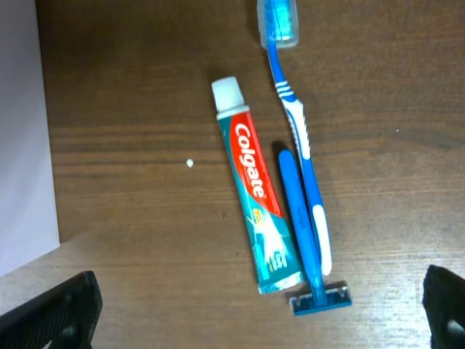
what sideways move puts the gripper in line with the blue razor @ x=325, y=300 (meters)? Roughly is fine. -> Right 0.05 meters
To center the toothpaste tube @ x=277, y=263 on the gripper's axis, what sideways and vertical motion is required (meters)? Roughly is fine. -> Right 0.02 meters, down 0.07 meters
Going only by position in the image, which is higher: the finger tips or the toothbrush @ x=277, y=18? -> The toothbrush @ x=277, y=18
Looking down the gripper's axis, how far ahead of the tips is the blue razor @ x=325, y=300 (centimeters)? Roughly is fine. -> 9 centimeters
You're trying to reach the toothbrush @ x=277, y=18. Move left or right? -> Right
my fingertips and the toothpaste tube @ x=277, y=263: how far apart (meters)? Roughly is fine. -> 0.12 meters
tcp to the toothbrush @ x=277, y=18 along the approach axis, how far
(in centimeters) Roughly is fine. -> 14 centimeters
